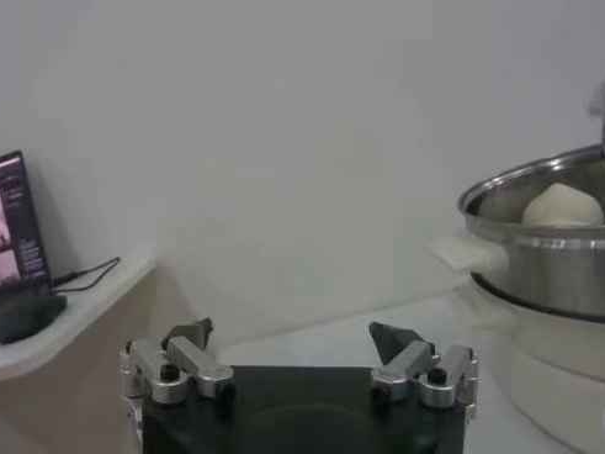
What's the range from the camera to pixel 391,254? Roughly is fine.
From the viewpoint of this photo, pixel 391,254 is 713mm away.
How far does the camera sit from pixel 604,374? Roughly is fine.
In camera coordinates, pixel 604,374 has a depth of 326mm.
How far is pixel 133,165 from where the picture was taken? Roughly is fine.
As far as I can tell, pixel 133,165 is 701mm from the camera.
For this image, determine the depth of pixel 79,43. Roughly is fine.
Along the camera's viewing axis, pixel 79,43 is 659mm out.
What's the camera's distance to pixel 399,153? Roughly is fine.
In this image, the depth of pixel 399,153 is roughly 674mm.
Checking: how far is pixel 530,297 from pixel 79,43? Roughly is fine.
Going straight from pixel 530,297 to pixel 79,43 covers 745mm.
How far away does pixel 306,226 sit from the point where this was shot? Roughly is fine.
In camera coordinates, pixel 306,226 has a depth of 709mm.
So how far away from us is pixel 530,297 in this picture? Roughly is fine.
From the viewpoint of this photo, pixel 530,297 is 349mm away.
